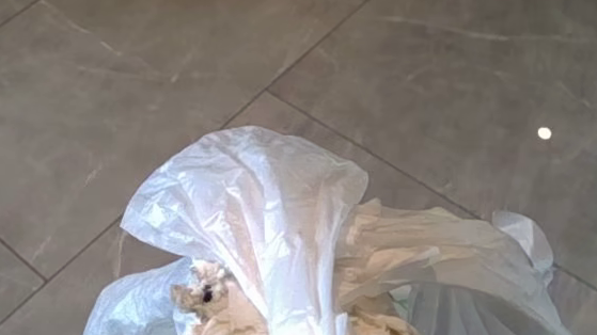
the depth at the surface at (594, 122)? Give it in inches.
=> 40.2 inches
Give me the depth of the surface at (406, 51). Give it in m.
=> 1.092 meters
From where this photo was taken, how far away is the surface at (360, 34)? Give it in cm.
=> 111.2 centimeters
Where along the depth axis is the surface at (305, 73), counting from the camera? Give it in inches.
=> 41.5 inches
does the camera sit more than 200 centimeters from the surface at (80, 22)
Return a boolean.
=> false
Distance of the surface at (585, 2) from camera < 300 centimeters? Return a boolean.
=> true
